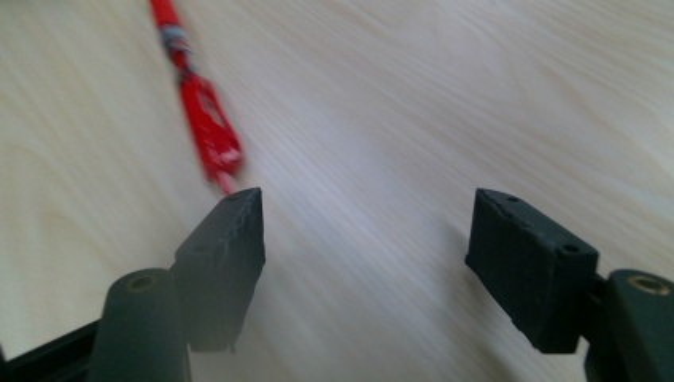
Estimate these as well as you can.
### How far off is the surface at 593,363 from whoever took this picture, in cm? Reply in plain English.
The range from the camera to the surface at 593,363 is 6.3 cm.

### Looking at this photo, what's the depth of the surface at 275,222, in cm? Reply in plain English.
From where the picture was taken, the surface at 275,222 is about 12.1 cm away.

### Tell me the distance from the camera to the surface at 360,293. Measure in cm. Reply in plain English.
Relative to the camera, the surface at 360,293 sits at a depth of 10.8 cm.

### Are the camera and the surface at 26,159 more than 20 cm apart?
No

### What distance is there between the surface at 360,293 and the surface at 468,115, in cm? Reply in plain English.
Between the surface at 360,293 and the surface at 468,115, the distance is 8.3 cm.

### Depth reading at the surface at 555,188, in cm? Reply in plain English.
Looking through the camera, the surface at 555,188 is about 12.2 cm away.

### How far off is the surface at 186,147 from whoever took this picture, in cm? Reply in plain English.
In this image, the depth of the surface at 186,147 is roughly 13.7 cm.

